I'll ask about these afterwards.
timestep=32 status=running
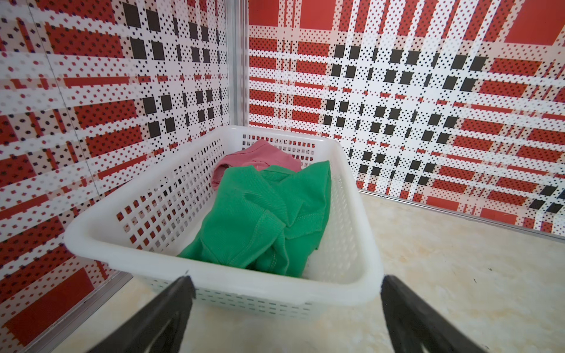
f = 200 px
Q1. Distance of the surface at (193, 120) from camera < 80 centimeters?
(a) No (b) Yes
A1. b

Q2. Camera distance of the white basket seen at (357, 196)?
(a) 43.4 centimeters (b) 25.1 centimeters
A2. b

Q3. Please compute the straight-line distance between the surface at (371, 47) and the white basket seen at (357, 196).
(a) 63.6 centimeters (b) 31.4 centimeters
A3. b

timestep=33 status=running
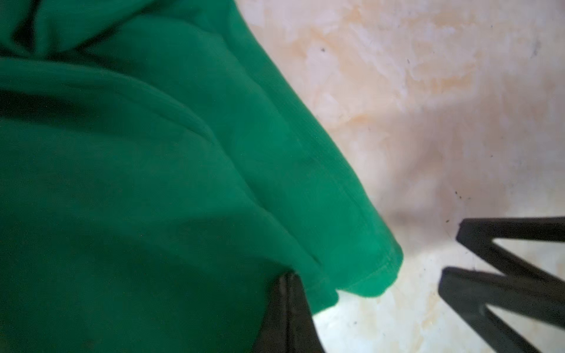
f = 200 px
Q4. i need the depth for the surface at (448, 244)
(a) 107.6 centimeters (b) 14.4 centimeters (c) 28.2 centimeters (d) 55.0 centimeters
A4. b

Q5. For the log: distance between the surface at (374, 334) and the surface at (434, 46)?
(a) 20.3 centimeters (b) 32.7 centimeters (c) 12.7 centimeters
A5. a

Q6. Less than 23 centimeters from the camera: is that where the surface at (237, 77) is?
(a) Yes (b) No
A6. a

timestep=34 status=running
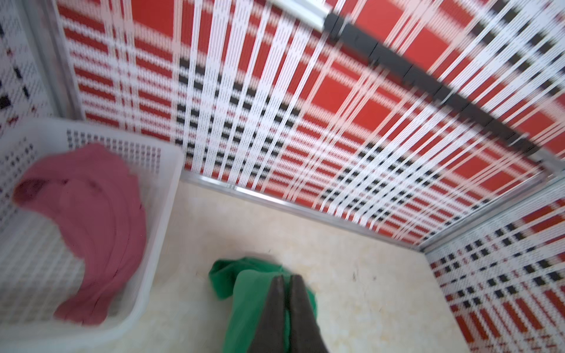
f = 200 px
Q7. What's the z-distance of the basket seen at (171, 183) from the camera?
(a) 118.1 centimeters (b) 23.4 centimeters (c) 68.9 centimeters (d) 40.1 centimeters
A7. d

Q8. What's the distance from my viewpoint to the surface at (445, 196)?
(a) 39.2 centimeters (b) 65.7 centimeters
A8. b

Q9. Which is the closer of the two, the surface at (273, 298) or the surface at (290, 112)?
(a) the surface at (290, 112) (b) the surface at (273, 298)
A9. b

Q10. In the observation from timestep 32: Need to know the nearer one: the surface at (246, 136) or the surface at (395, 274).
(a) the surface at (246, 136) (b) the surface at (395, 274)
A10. b

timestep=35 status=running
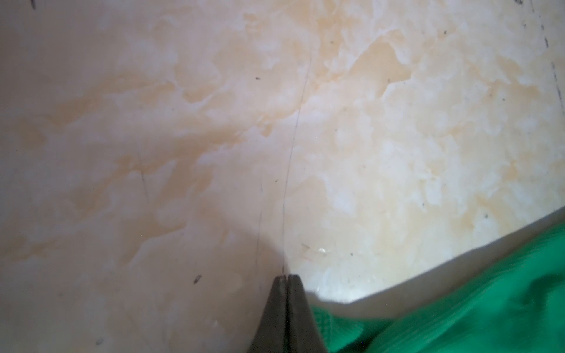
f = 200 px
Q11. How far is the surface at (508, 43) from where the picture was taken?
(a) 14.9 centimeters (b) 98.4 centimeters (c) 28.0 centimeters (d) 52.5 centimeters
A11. a

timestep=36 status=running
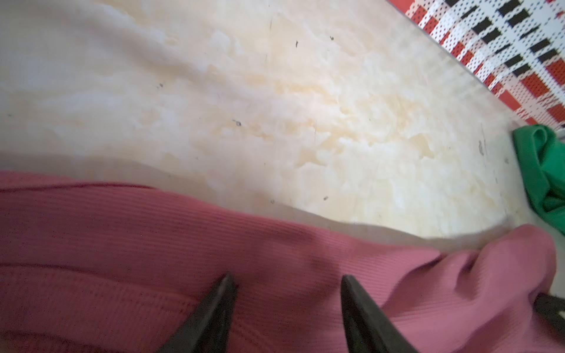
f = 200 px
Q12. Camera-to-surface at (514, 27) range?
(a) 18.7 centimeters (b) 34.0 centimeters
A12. b

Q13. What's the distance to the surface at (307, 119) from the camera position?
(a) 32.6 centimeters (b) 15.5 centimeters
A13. b

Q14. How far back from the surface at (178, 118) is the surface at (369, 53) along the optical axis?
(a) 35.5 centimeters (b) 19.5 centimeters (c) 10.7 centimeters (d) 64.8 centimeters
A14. c

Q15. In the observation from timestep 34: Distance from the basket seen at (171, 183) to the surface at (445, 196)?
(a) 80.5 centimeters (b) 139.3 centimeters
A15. a

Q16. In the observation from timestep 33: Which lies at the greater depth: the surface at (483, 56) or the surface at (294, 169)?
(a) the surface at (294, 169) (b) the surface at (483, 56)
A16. b

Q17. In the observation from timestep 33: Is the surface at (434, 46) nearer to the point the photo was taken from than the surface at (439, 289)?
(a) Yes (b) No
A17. b

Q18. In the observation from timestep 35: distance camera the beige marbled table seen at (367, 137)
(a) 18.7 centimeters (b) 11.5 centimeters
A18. b

